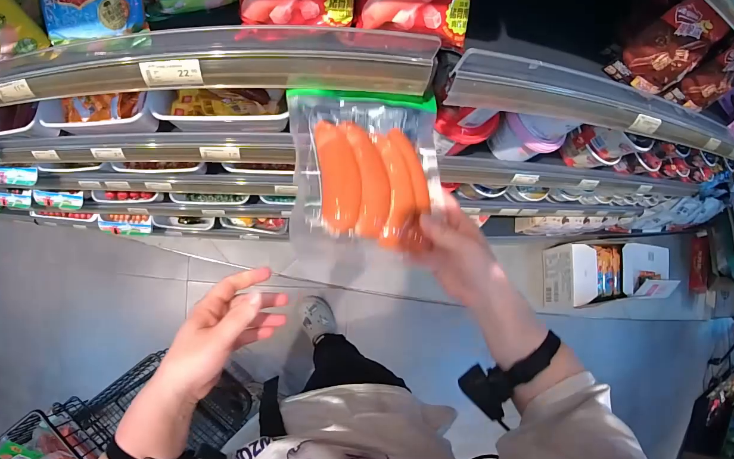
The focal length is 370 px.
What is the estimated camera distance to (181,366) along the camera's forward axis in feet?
0.86

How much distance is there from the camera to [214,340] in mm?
279

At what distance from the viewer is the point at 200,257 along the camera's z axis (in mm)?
1327

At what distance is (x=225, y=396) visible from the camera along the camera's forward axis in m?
1.22

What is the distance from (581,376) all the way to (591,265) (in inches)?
54.56

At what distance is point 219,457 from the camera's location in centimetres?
29.0

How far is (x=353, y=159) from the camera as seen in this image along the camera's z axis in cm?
35.6

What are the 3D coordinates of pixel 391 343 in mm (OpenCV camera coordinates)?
(94, 388, 1221)

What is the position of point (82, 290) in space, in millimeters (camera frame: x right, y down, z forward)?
(-1285, 321, 1308)

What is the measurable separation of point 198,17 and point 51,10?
0.17 metres

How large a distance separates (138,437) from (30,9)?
44.6 centimetres

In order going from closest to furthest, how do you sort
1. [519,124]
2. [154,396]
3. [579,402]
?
[154,396], [579,402], [519,124]

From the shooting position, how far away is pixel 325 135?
36.6 centimetres

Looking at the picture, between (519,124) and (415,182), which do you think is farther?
(519,124)

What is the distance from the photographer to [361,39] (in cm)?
30.9

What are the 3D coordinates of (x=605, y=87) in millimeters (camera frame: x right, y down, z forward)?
(306, -160, 359)

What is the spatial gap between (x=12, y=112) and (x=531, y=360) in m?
0.92

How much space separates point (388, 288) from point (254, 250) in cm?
52.5

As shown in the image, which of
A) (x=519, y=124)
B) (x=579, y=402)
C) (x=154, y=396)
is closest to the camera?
(x=154, y=396)

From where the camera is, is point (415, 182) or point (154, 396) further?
point (415, 182)

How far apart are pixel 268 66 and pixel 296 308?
1.15 m

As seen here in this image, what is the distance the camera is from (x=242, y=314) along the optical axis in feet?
0.96
